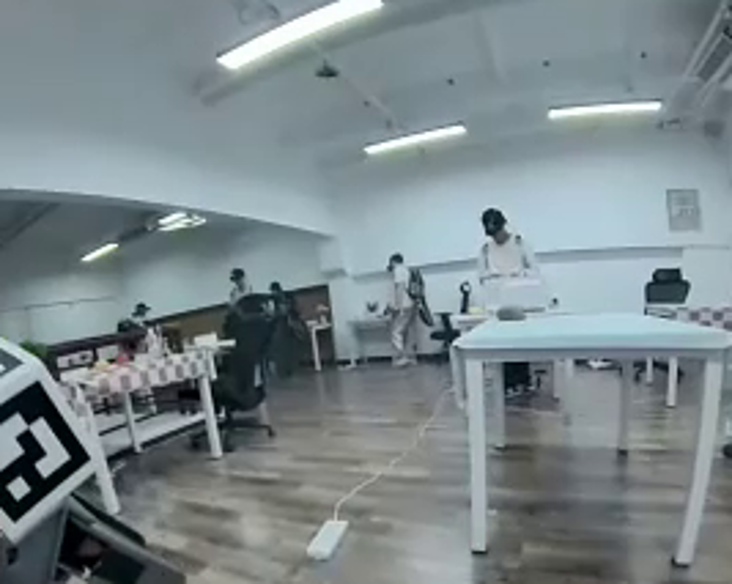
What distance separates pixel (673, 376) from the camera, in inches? 111.0 in.
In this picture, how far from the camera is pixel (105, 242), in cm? 636.4 cm.
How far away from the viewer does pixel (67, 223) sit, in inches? 237.7 in.
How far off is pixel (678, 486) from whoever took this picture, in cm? 154.8 cm.
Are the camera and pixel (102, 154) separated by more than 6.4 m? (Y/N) N.
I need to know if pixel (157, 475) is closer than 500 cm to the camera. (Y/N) Y.
